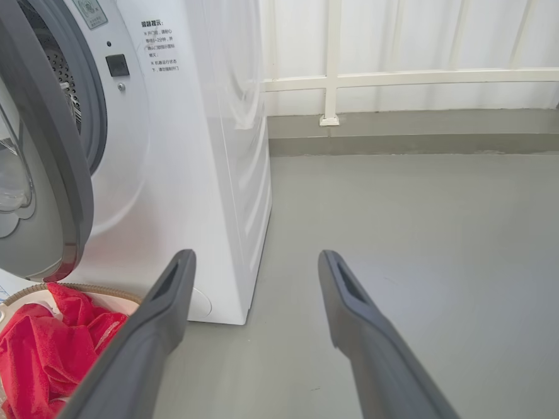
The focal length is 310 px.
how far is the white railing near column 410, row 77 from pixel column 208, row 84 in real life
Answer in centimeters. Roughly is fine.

87cm

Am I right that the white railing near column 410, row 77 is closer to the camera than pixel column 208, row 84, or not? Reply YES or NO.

NO

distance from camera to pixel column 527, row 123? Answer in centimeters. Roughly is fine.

101cm

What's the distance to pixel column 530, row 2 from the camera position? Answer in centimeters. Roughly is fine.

89cm

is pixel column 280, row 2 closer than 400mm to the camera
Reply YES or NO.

NO

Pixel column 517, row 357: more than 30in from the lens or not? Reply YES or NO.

NO

